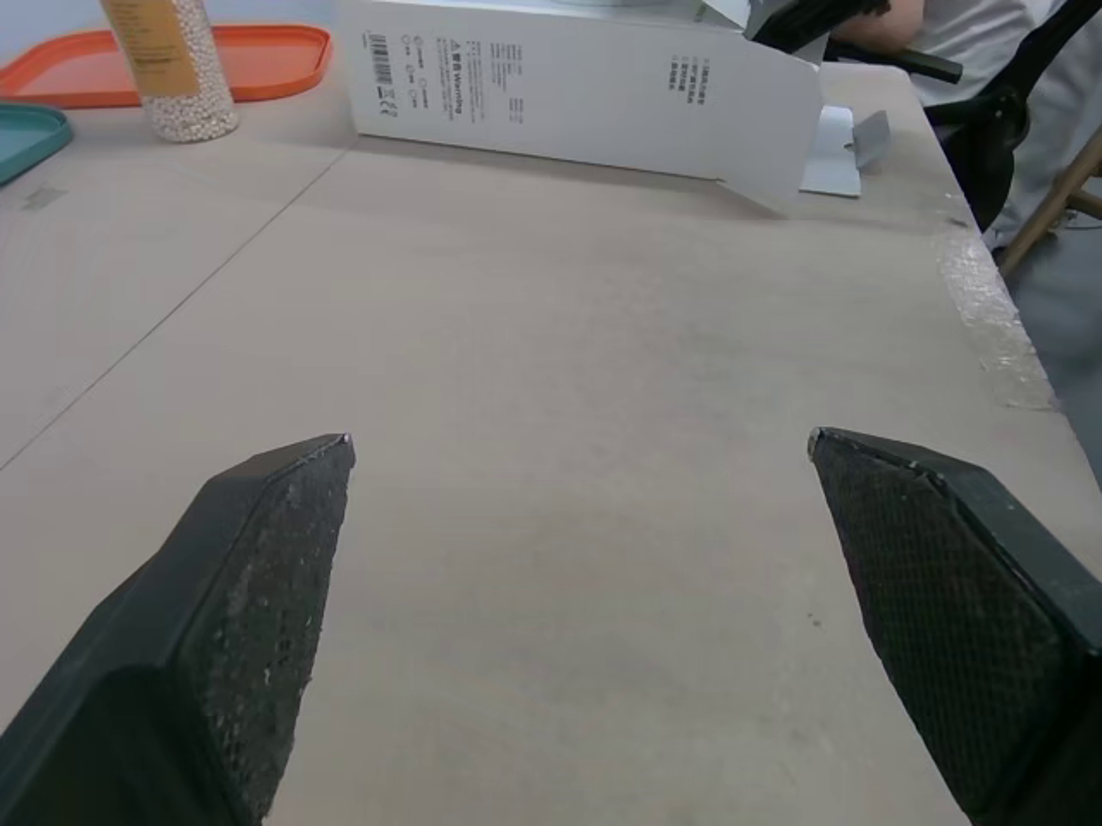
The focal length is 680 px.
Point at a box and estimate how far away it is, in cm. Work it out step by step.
Location: (641, 86)
Edge pixels: (339, 27), (818, 114)
Span in pixels = √((818 - 339)² + (114 - 27)²) = 487 px
True span ≈ 28.6 cm
Distance = focal length · true span / span in pixels = 680 · 28.6 / 487 = 39.9 cm
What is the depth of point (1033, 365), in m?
0.291
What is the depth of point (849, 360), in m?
0.289
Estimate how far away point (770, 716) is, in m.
0.176
